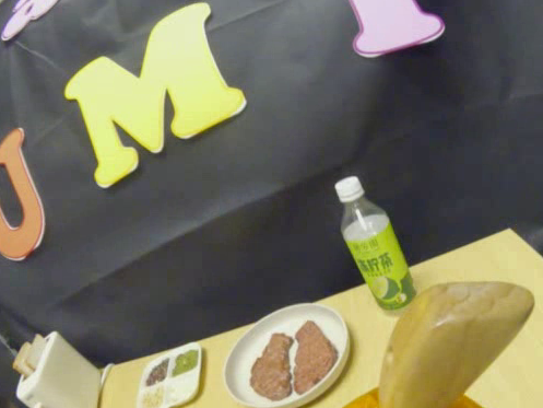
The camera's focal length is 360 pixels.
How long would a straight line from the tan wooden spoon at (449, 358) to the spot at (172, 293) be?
about 28.3 inches

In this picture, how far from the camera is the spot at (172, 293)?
about 28.3 inches

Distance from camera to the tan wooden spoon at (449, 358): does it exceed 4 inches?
no

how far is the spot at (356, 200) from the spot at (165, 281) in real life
about 19.2 inches

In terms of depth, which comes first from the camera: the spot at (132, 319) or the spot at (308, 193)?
the spot at (308, 193)

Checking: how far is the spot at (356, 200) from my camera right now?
about 16.0 inches

